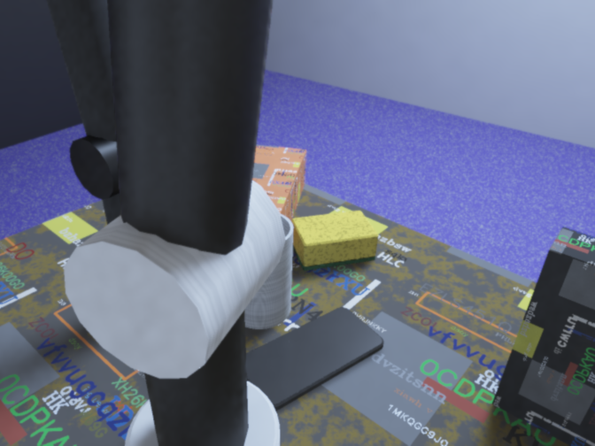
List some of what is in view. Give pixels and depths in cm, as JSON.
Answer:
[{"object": "sponge", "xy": [334, 240], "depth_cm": 60.8}, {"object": "phone", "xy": [311, 356], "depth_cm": 49.2}]

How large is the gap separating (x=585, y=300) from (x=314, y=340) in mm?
250

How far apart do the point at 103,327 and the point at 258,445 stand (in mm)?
169

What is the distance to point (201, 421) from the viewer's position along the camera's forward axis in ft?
1.082

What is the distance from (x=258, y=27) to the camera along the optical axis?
20.8 cm

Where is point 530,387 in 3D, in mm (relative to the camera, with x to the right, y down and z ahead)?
(199, 140, 425)

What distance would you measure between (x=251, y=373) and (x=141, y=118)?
1.046ft

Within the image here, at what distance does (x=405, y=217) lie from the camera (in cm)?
254.9

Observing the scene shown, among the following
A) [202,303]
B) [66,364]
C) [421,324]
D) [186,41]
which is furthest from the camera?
[421,324]

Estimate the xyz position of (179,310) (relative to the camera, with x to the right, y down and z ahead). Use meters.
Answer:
(-0.058, 0.043, 0.246)

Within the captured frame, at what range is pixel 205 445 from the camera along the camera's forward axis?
1.128ft

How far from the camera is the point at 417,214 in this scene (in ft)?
8.447

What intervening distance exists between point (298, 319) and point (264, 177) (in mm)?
230

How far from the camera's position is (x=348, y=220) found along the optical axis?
64.7 centimetres

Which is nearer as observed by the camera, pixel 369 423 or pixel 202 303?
pixel 202 303

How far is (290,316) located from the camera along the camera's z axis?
55.0 centimetres

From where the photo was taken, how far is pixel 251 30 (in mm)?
203

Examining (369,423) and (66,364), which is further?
(66,364)
